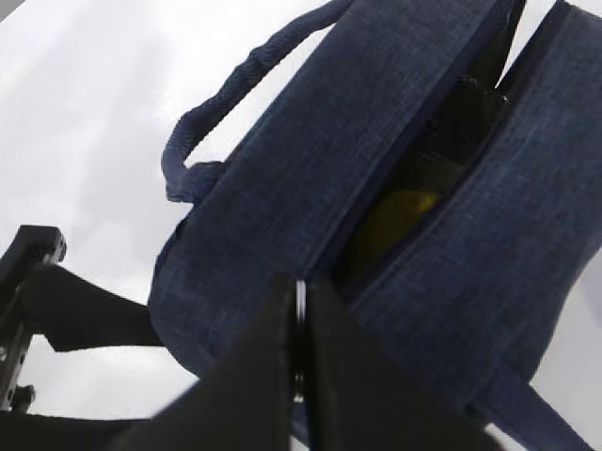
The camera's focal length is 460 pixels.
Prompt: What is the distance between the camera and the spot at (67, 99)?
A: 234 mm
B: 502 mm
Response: B

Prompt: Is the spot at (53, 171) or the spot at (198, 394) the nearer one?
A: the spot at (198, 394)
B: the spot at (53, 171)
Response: A

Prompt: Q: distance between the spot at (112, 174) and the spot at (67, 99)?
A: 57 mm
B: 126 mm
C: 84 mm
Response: B

